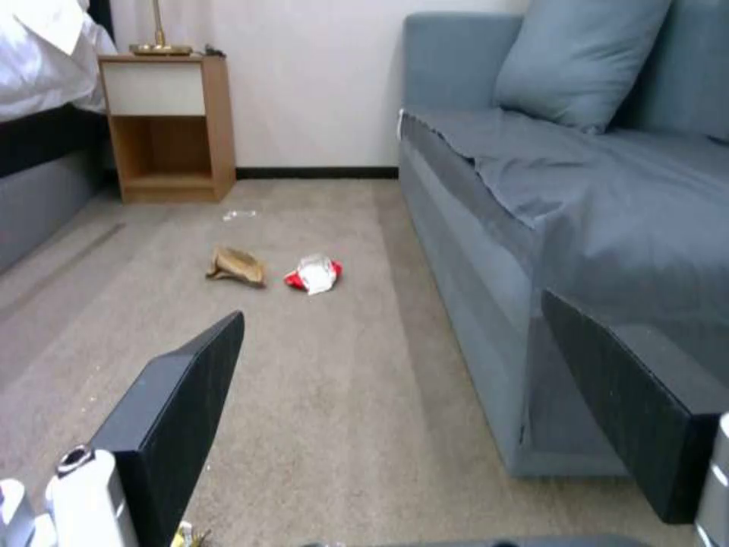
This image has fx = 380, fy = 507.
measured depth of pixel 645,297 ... 40 cm
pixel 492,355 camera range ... 57 cm
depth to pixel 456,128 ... 101 cm
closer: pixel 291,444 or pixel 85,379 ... Pixel 291,444
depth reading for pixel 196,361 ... 9 cm
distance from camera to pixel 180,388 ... 8 cm
